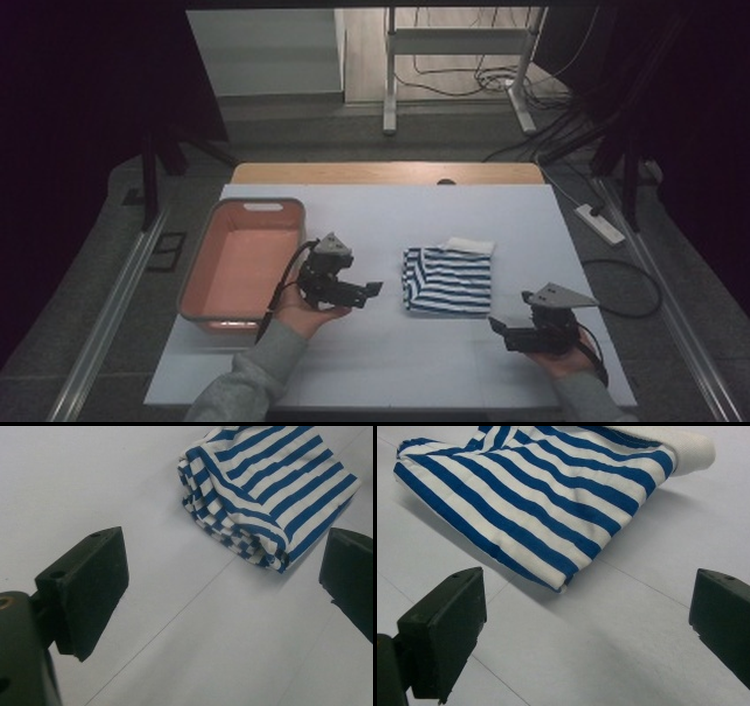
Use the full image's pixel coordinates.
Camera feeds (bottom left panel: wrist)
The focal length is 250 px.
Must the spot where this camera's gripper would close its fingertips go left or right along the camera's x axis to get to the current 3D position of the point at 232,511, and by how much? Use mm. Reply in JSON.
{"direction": "right", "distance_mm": 26}

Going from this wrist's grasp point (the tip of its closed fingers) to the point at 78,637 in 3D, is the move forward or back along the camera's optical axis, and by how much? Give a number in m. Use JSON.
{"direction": "back", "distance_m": 0.031}

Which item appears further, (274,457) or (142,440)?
(142,440)

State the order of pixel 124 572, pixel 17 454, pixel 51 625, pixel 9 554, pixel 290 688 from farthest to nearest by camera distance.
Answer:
pixel 17 454, pixel 9 554, pixel 290 688, pixel 124 572, pixel 51 625

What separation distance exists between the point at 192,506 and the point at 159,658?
127 millimetres

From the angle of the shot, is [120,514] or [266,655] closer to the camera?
[266,655]

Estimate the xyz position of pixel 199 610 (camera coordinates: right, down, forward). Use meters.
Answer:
(0.010, 0.034, 0.190)

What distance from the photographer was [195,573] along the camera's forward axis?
204 millimetres

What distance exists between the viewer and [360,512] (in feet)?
0.84

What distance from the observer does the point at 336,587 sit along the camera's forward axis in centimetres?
8.8

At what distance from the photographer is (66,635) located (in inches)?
2.92

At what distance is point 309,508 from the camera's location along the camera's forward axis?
22.0cm

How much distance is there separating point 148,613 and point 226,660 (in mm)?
64

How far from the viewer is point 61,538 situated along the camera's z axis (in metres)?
0.21

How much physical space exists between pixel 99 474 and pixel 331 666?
0.26 metres

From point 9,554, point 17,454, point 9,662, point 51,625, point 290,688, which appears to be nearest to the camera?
point 9,662

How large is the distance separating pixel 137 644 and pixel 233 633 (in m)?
0.07

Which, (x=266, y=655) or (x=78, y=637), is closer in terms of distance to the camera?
(x=78, y=637)

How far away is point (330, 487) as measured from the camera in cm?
23.7

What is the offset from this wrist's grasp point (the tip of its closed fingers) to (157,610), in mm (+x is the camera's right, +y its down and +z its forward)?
(-34, 37, 80)

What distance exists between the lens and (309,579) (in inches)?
8.36

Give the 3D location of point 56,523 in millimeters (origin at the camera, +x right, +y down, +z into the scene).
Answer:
(-105, -35, 214)

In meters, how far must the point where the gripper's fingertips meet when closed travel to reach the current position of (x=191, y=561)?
0.10

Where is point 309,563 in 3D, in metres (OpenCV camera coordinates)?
(0.111, -0.002, 0.220)

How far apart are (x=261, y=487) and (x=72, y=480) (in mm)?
170

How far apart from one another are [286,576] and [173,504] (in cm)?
12.0

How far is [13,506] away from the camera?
21.8 cm
